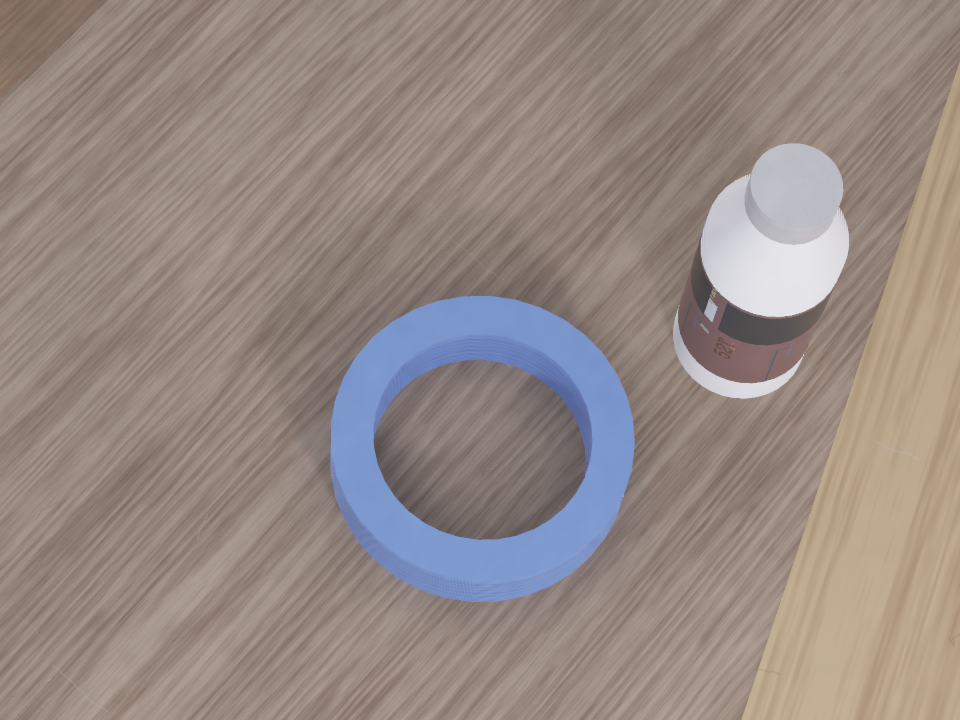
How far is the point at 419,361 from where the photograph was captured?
3.140 feet

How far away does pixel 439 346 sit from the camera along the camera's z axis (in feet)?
3.130

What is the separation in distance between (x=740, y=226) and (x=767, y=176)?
0.023 meters

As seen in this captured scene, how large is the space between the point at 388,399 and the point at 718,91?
0.179 meters

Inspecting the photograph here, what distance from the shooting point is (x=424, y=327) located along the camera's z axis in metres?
0.952

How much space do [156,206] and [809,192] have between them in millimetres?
255

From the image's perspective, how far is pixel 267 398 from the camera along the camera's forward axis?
96.4 centimetres

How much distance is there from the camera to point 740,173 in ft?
3.309

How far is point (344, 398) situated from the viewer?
94.0cm

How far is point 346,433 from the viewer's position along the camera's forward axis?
3.068 feet

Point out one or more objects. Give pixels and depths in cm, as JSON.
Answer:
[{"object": "bottle", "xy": [763, 273], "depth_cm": 88.6}]

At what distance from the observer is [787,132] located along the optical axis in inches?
40.01

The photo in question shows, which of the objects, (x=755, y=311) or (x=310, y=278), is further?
(x=310, y=278)

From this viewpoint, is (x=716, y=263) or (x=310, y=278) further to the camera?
(x=310, y=278)

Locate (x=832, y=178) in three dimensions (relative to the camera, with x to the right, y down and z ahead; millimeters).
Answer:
(113, -58, 869)

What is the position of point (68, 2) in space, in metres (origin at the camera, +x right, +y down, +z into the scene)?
(-0.303, -0.263, 1.998)

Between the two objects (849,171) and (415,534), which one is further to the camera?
(849,171)

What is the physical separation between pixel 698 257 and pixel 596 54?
137 mm
